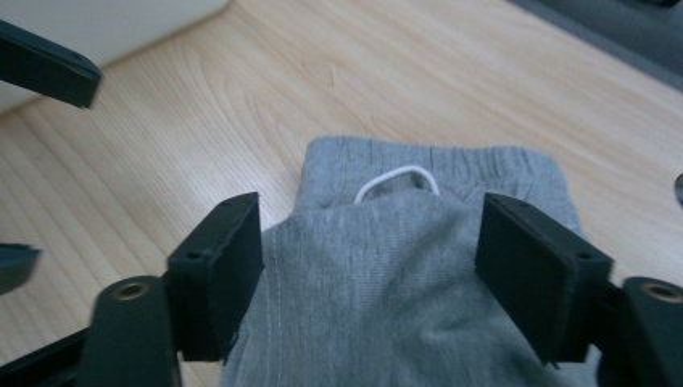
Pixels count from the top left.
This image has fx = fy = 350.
The white drawstring near (395, 174) has a depth from the camera of 164 millimeters.
In this image, the depth of the grey cloth near (379, 321) is roughly 110 millimeters.
Checking pixel (355, 123) against pixel (625, 26), the one with less depth is pixel (355, 123).
The scene depth at pixel (316, 328) is 100 millimeters.
The distance between the camera and pixel (524, 184) comes out to 171 millimeters.
The z-distance from the camera to pixel (535, 300) is 78 millimeters.
Seen from the camera, pixel (485, 52) lies at a depth of 274 millimeters.
The distance between the camera and pixel (519, 84) comes out to 259 millimeters.
